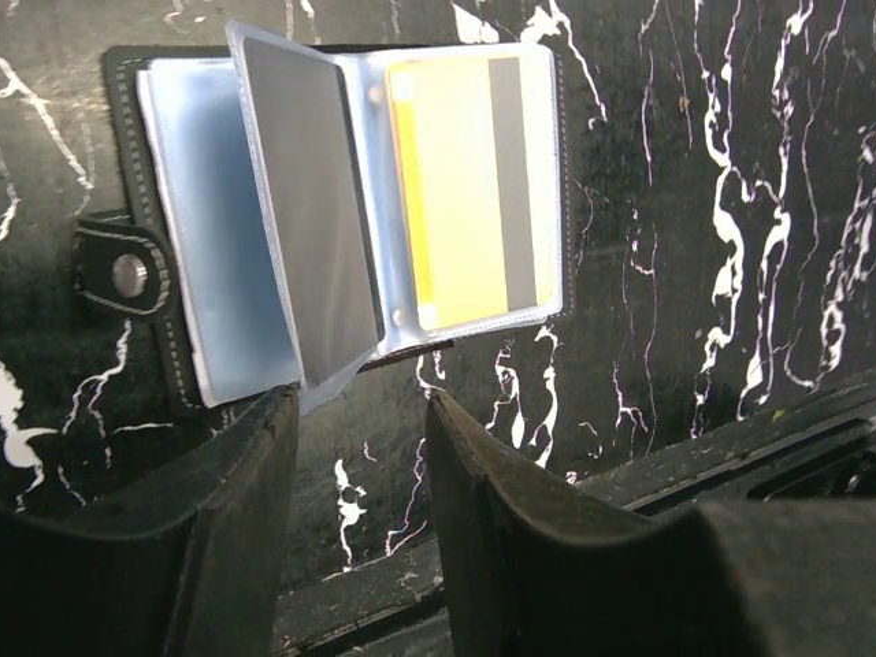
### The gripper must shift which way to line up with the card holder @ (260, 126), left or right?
left

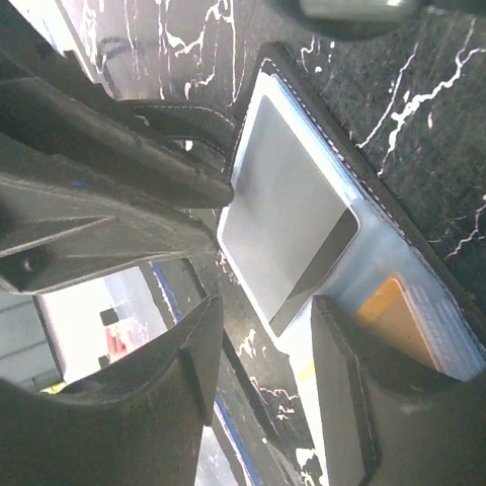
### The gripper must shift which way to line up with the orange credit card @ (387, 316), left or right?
right

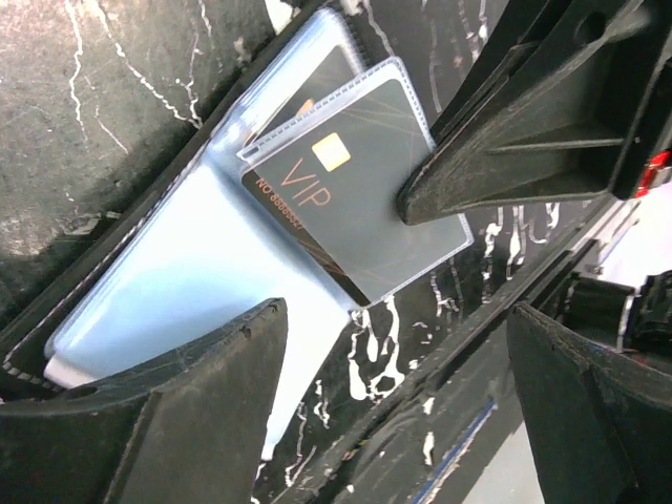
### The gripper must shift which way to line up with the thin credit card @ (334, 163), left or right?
left

